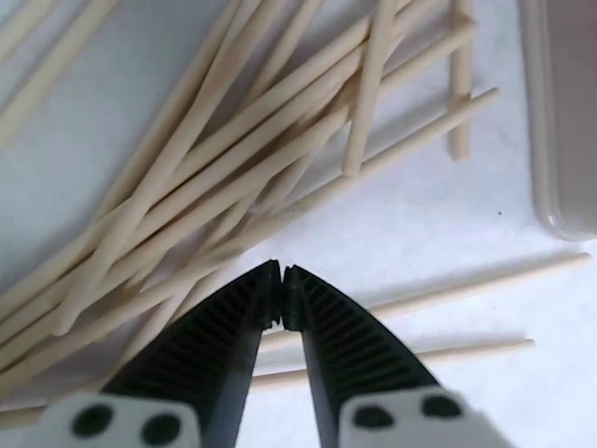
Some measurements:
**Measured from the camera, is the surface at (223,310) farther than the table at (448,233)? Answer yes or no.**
no

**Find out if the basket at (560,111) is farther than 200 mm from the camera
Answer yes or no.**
no

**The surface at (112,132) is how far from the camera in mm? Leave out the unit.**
127

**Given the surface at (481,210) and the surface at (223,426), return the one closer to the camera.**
surface at (223,426)

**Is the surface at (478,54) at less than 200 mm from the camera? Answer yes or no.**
yes

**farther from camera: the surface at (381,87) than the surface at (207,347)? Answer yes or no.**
yes

